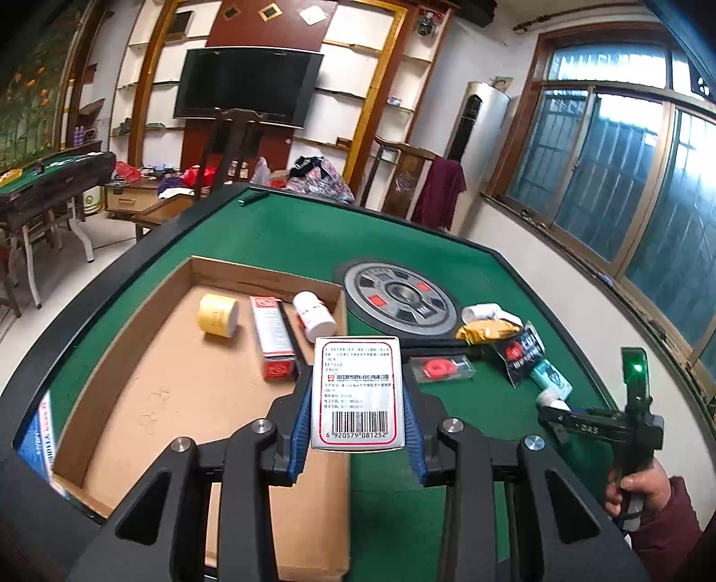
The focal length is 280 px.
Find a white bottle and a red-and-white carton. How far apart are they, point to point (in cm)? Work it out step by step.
White bottle: pixel (313, 309), depth ≈ 29.0 cm
Red-and-white carton: pixel (273, 336), depth ≈ 24.4 cm
Gap in the image plane ≈ 3.9 cm
Depth gap = 29.0 - 24.4 = 4.6 cm
Straight-line distance = √(gap in the image plane² + depth gap²) = √(3.9² + 4.6²) = 6.0 cm
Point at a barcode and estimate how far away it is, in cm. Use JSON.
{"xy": [359, 423], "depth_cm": 9.3}
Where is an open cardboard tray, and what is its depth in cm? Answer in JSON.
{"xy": [134, 358], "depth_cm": 19.2}
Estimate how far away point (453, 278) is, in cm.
56.2
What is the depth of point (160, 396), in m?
0.180
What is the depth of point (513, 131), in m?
1.603
